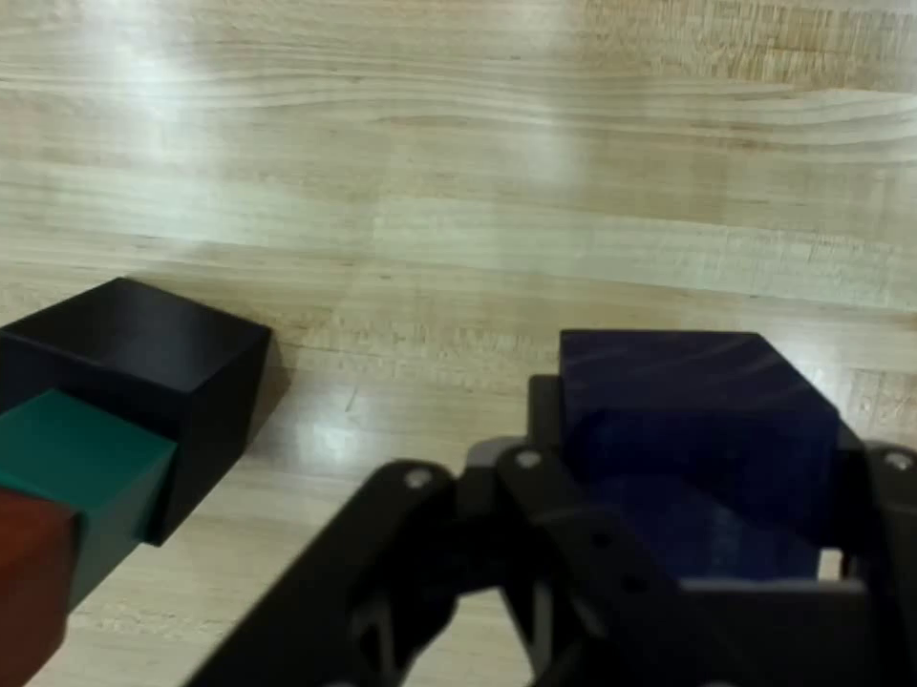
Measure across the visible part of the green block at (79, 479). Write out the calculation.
Physical size: about 5.8 cm
Edges: (12, 410), (140, 541)
Size in pixels = sqrt((140 - 12)^2 + (541 - 410)^2) = 183 px
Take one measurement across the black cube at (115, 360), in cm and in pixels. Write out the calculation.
Physical size: about 9.2 cm
Edges: (48, 307), (237, 458)
Size in pixels = sqrt((237 - 48)^2 + (458 - 307)^2) = 242 px
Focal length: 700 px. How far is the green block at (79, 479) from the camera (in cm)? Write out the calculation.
Depth = focal length * physical size / size in pixels = 700 * 5.8 / 183 = 22.2 cm
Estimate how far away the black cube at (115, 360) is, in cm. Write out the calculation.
Depth = focal length * physical size / size in pixels = 700 * 9.2 / 242 = 26.6 cm
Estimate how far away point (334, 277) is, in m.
0.286
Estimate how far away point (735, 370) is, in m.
0.147
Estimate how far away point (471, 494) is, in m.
0.120
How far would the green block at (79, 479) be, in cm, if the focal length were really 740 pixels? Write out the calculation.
Depth = focal length * physical size / size in pixels = 740 * 5.8 / 183 = 23.5 cm
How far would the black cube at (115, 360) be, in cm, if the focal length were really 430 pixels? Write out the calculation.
Depth = focal length * physical size / size in pixels = 430 * 9.2 / 242 = 16.3 cm
